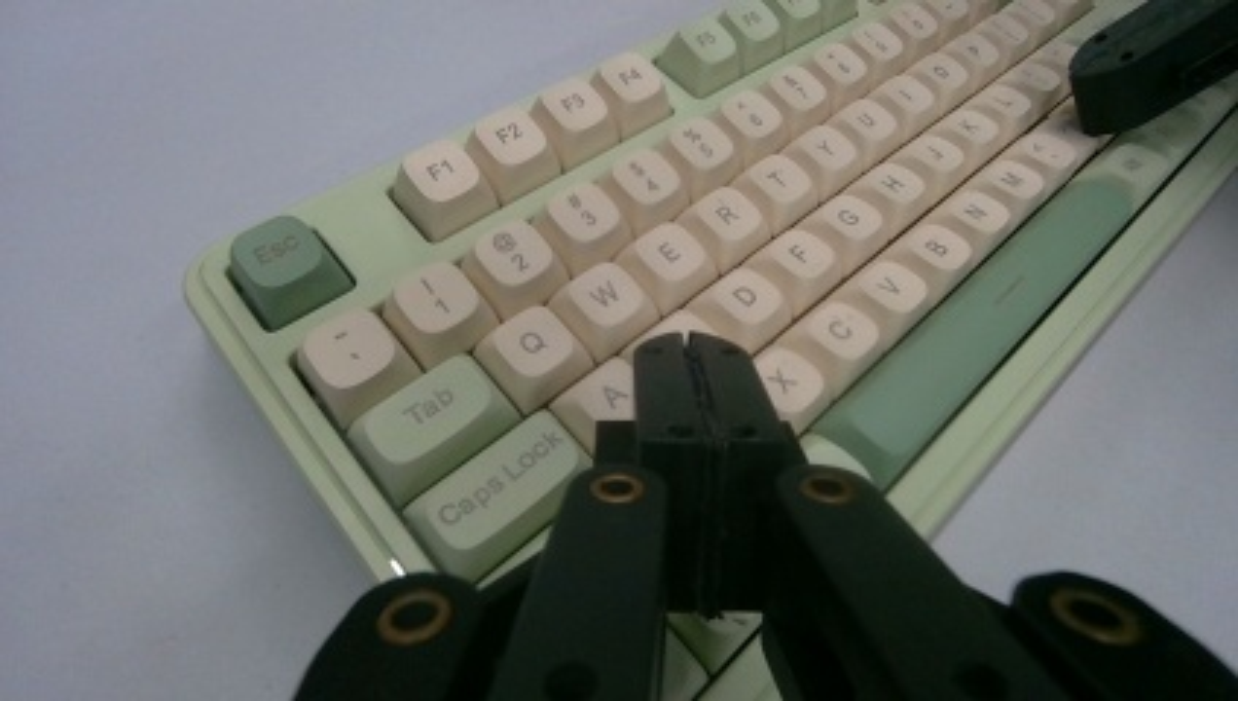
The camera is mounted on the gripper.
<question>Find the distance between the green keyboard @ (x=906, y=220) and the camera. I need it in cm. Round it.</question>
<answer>16</answer>
